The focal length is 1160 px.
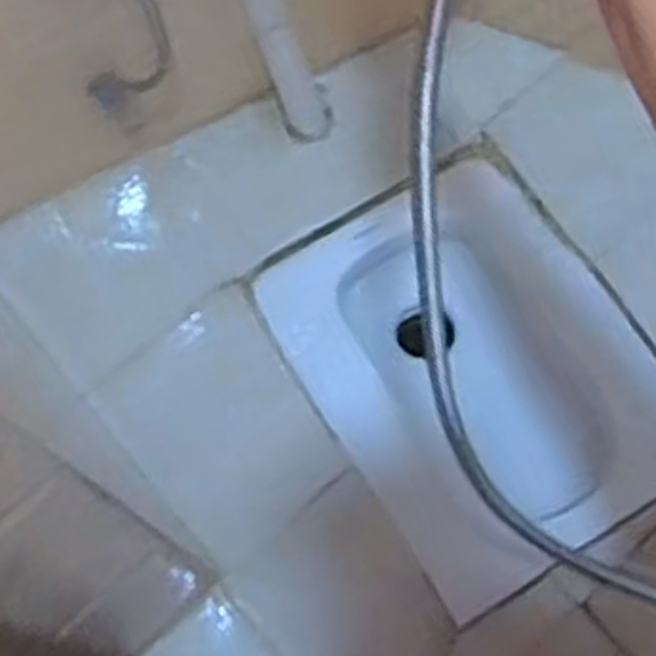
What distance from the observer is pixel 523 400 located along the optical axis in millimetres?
1420

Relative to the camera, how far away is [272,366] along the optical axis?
1.47m

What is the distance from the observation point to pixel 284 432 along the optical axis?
1.44 metres

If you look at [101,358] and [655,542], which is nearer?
[655,542]

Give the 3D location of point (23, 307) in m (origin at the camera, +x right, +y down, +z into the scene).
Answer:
(-0.387, -0.027, 1.520)

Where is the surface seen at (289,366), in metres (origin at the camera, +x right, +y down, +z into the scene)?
(-0.047, 0.048, 1.470)

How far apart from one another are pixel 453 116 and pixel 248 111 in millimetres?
273

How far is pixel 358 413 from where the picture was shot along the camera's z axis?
4.668 ft

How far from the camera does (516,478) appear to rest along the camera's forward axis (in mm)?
1397

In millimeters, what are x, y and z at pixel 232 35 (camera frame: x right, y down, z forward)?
(-118, -366, 1467)

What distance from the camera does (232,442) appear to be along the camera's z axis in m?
1.46

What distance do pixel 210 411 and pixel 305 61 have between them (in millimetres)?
475

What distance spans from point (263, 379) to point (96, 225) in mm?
315

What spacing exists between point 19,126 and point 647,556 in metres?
0.93

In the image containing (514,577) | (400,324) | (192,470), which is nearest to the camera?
(514,577)

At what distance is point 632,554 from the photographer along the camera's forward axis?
1.35 metres

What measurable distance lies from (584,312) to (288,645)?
0.54m

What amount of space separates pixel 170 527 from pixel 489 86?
71.2 cm

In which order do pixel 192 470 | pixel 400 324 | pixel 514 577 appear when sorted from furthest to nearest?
pixel 400 324 > pixel 192 470 > pixel 514 577

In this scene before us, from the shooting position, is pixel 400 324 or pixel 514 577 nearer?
pixel 514 577

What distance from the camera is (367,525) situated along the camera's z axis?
137.4 centimetres

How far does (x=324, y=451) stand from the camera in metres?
1.41

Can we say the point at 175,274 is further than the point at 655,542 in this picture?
Yes
